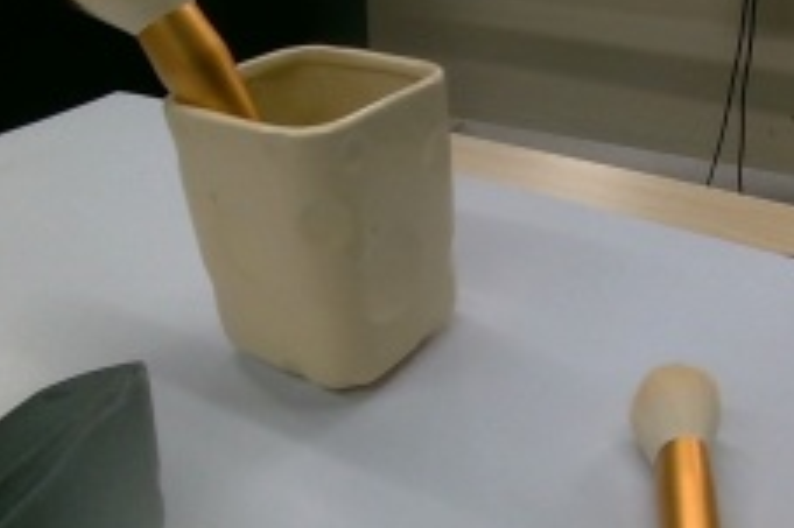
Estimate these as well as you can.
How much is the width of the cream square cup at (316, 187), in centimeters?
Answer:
My estimate is 9.5 cm.
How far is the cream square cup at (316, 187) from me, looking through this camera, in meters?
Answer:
Roughly 0.241 m from the viewpoint.
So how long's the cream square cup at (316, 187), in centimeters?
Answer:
I'd put the cream square cup at (316, 187) at 13.6 cm.
